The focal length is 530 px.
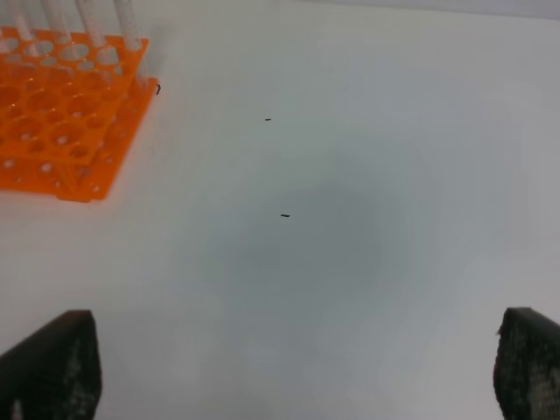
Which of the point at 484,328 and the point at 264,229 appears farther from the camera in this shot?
the point at 264,229

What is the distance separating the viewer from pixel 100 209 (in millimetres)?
489

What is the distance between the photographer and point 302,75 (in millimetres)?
604

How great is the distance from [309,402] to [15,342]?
0.229 meters

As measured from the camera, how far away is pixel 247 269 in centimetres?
44.1

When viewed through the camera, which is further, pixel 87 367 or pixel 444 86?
pixel 444 86

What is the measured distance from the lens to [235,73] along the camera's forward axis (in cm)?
61.2

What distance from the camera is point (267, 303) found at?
42.0 centimetres

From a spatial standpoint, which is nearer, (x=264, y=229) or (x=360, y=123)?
(x=264, y=229)

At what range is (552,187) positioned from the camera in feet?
1.589

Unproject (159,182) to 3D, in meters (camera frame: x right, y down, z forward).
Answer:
(-0.114, -0.030, 0.508)

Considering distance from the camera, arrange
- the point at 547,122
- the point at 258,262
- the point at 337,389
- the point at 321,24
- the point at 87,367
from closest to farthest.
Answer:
the point at 87,367 → the point at 337,389 → the point at 258,262 → the point at 547,122 → the point at 321,24

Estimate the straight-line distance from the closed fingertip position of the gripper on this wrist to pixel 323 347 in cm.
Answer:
28.5

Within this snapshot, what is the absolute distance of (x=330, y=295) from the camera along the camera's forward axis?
423mm

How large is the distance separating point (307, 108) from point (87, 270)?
27.9cm

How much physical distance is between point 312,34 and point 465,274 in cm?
36.8

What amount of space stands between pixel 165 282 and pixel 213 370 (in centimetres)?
8.9

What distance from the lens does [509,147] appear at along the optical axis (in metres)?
0.518

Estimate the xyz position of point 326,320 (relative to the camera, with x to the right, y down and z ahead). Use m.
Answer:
(0.038, 0.083, 0.408)

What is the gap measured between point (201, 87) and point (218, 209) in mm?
182

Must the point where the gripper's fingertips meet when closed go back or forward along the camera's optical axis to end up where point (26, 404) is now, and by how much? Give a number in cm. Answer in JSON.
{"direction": "back", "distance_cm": 3.2}

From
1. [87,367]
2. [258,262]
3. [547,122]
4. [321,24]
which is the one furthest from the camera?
[321,24]

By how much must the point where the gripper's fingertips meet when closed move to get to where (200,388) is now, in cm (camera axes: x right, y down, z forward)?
(-6.0, 9.5, 25.9)

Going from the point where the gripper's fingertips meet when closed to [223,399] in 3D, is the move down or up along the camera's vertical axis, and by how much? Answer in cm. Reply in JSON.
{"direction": "down", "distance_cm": 10.0}

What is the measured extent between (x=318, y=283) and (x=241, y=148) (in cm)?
17.5

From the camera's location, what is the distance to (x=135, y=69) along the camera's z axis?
523mm

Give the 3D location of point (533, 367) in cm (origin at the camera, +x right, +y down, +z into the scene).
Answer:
(5.0, 3.1, 10.5)
